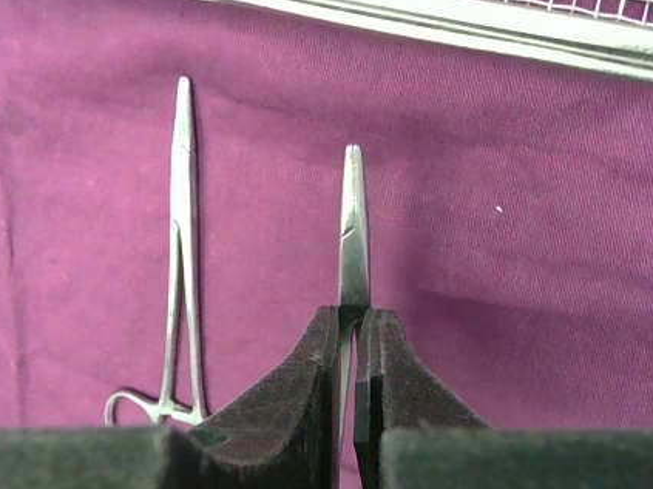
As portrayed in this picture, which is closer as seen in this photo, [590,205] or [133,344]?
[590,205]

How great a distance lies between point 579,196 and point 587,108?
0.83 inches

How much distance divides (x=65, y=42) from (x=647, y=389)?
19.2 cm

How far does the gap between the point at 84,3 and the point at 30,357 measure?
0.438ft

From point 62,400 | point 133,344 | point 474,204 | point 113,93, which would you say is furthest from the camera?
point 62,400

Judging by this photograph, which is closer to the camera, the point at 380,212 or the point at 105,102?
the point at 380,212

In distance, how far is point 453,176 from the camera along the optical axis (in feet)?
0.504

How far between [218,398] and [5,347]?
96 mm

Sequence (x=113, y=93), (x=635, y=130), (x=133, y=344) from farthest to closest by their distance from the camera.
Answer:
(x=133, y=344), (x=113, y=93), (x=635, y=130)

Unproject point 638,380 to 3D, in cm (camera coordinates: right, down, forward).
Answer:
(7.9, 3.4, 14.6)

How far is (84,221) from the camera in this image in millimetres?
210

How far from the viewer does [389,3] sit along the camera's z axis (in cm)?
14.3

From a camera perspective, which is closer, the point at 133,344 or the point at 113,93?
the point at 113,93

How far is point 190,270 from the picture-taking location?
0.634 feet

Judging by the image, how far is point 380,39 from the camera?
0.150 meters

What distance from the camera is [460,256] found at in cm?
15.8

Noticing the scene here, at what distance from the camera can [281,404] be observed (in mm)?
88

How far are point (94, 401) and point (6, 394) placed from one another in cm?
4.5

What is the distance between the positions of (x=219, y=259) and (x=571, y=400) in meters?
0.110

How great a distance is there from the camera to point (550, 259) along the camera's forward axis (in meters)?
0.148

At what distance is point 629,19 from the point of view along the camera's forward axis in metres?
0.124

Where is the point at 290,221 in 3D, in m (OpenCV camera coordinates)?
(-0.010, -0.007, 0.177)

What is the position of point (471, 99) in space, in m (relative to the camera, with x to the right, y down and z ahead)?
(0.035, -0.035, 0.143)
